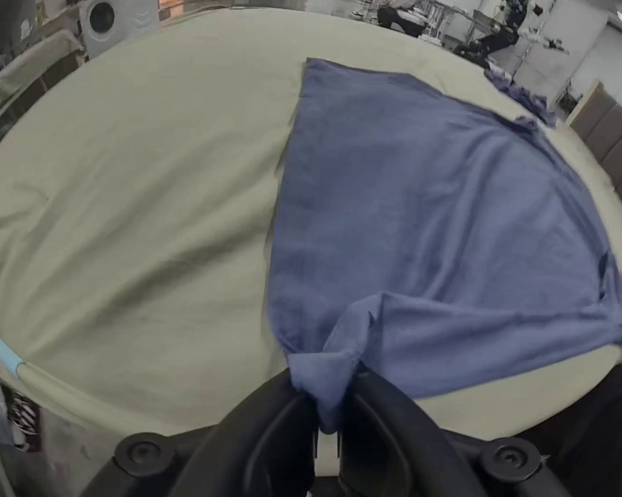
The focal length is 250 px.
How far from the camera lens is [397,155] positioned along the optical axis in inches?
8.95

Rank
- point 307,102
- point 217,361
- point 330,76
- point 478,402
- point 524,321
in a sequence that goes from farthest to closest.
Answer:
point 330,76 → point 307,102 → point 524,321 → point 478,402 → point 217,361

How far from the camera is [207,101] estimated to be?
21.3cm

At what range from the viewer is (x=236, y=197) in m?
0.167

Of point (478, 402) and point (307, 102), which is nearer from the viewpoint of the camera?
point (478, 402)

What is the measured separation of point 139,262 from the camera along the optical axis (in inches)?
5.20

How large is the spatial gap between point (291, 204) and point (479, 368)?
192 millimetres

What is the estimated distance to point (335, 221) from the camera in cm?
17.6

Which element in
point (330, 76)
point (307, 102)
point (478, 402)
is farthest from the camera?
point (330, 76)

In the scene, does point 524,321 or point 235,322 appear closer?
point 235,322

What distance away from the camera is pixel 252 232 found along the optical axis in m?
0.158

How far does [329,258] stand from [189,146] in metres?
0.145

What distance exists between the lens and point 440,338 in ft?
0.497

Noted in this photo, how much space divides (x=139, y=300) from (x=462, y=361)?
0.221 metres

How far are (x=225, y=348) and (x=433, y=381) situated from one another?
0.449 ft

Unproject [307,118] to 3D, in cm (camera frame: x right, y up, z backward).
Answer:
(-0.6, 12.7, -22.4)

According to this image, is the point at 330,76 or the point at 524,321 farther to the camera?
the point at 330,76

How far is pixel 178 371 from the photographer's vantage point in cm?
11.3

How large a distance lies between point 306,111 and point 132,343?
0.800ft

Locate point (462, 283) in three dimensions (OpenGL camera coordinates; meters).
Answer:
(0.124, -0.029, -0.179)

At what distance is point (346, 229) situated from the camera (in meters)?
0.175

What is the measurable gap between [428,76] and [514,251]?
0.409m

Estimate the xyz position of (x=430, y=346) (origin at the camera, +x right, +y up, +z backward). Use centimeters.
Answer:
(8.1, -6.7, -15.0)
